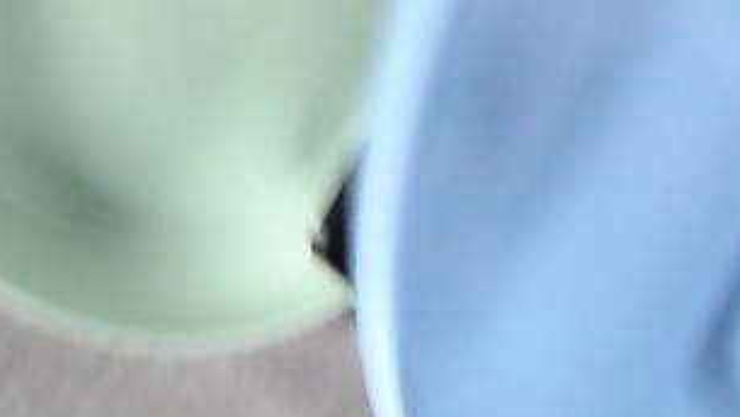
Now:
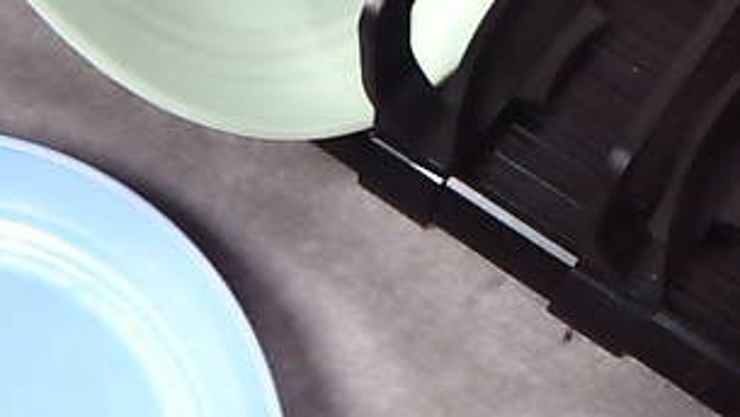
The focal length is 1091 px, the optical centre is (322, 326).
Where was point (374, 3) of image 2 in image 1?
[316, 235]
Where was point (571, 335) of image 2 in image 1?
out of view
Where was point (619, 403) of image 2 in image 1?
out of view
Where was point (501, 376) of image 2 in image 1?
out of view
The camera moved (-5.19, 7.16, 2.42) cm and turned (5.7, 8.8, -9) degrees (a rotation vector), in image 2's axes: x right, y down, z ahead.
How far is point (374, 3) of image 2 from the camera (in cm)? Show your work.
Match in image 1: (316, 235)
Lens distortion: small
With the camera's turn undone = (316, 235) rotated by (-5.7, -8.8, 9) degrees = (154, 330)
Parallax in y = 330 − 3 = 327 px
Pixels from centre = 330 − 326 = 4 px
Depth = (focal length × move down − pixels from centre × move ahead) ÷ parallax = (1091 × 7.16 − 4 × 2.42) ÷ 327 = (7811.56 − 9.68) ÷ 327 = 7801.88 ÷ 327 = 23.9 cm
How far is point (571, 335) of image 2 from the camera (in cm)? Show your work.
Match in image 1: out of view, so can't triangulate
Estimated depth ≈ 29.2 cm
